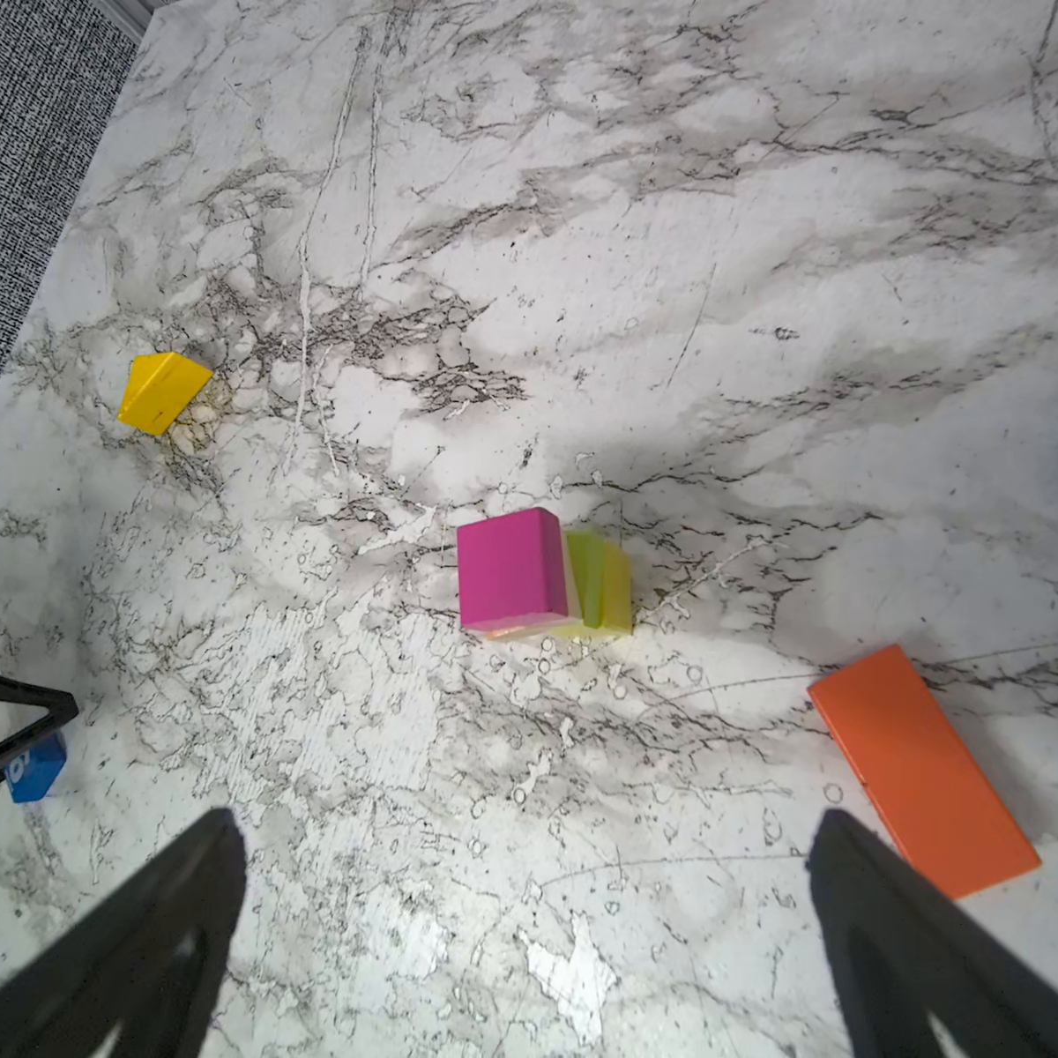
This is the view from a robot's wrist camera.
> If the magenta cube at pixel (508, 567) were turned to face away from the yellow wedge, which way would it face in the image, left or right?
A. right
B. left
A. right
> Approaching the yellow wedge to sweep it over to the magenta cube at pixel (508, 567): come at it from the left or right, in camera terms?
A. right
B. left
B. left
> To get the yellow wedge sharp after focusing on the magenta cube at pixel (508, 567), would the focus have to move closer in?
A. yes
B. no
B. no
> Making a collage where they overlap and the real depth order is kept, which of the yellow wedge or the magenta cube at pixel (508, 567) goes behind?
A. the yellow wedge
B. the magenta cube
A. the yellow wedge
